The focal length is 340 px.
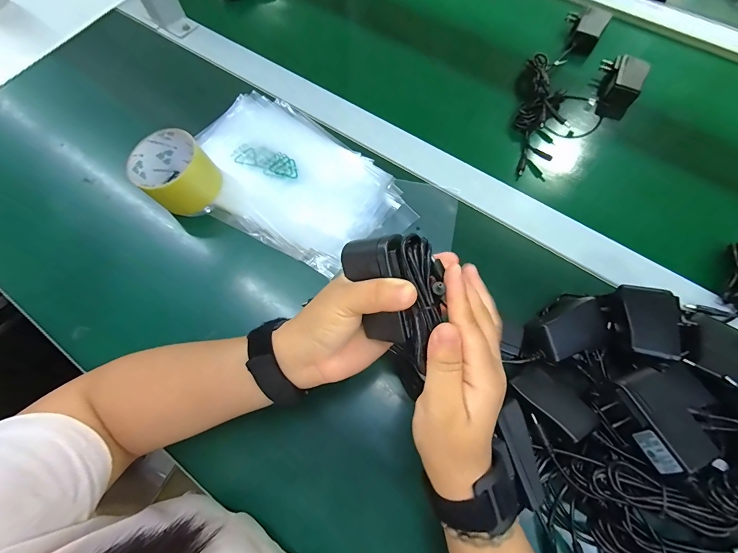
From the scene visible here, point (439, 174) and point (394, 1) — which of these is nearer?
point (439, 174)

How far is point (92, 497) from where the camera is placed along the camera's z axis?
0.757ft

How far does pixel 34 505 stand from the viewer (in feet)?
0.64

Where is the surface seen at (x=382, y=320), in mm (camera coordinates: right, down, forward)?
(9, 31, 248)

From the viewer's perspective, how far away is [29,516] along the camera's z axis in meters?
0.19

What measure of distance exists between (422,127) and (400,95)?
0.13 meters

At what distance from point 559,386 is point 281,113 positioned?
456 millimetres

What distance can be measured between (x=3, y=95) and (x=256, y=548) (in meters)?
0.72

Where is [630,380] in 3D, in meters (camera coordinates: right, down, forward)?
(0.211, 0.084, 0.278)

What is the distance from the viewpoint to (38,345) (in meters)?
0.55

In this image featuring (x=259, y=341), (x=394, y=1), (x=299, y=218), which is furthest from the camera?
(x=394, y=1)

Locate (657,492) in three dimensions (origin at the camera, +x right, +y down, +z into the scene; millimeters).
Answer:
(211, 158, 252)

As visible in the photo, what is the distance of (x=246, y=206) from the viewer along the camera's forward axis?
42.8 cm

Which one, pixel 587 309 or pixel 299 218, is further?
pixel 299 218

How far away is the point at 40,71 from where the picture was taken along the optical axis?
0.54 meters

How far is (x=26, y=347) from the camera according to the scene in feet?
1.77

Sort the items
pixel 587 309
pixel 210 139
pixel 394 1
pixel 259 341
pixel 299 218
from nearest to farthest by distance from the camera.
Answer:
pixel 259 341
pixel 587 309
pixel 299 218
pixel 210 139
pixel 394 1

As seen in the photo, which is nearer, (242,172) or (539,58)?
(242,172)

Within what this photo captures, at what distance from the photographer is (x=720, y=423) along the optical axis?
27.7 centimetres

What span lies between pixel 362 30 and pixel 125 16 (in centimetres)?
51.2

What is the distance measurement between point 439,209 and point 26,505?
0.41 meters

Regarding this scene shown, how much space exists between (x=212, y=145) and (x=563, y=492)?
21.14 inches

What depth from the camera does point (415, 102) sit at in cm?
108.7
